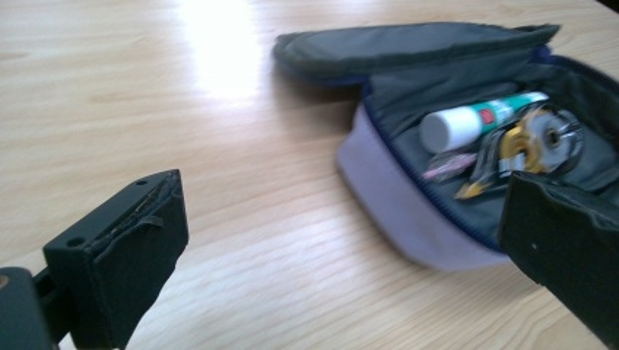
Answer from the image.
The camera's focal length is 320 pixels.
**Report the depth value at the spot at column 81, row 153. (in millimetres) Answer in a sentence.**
The distance between the lens and the spot at column 81, row 153 is 170 millimetres.

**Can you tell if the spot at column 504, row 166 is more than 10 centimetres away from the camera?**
Yes

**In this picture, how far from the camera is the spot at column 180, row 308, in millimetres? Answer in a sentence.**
Relative to the camera, the spot at column 180, row 308 sits at a depth of 135 millimetres.

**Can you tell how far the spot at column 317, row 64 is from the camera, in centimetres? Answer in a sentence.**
In this image, the depth of the spot at column 317, row 64 is roughly 18.4 centimetres.

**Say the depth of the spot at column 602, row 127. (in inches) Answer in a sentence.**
Looking through the camera, the spot at column 602, row 127 is about 9.4 inches away.

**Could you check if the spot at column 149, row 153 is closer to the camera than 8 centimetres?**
No

